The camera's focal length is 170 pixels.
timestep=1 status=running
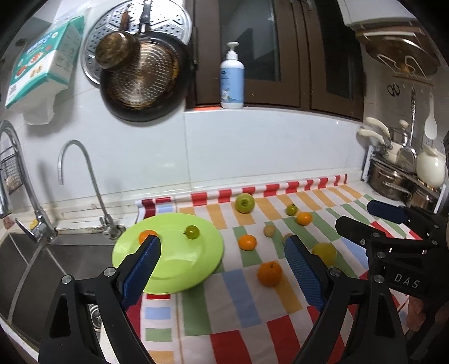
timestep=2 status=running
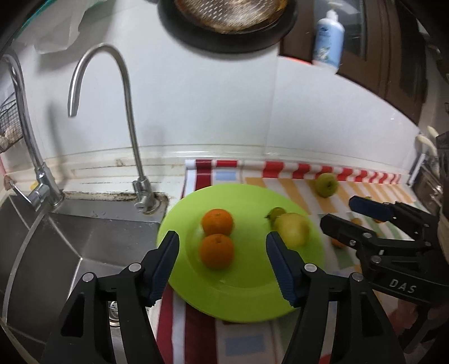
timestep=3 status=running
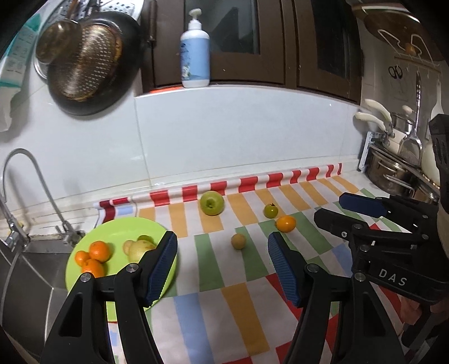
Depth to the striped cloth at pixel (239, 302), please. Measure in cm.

around 20 cm

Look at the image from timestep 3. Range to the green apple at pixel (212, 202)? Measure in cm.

around 33 cm

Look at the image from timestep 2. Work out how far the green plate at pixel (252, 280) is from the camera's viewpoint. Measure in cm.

around 18 cm

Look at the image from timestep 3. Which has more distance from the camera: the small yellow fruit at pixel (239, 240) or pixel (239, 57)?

pixel (239, 57)

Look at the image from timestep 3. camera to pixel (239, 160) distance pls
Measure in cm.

around 40 cm

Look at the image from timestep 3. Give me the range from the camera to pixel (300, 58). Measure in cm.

around 34 cm

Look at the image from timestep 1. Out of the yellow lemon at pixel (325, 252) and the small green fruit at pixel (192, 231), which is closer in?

the yellow lemon

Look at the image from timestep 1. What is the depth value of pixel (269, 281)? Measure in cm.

around 23 cm

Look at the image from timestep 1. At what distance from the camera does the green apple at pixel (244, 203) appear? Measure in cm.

around 41 cm

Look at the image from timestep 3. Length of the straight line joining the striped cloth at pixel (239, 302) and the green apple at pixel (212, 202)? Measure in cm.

around 19 cm

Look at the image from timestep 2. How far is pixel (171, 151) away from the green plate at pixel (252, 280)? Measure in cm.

around 27 cm

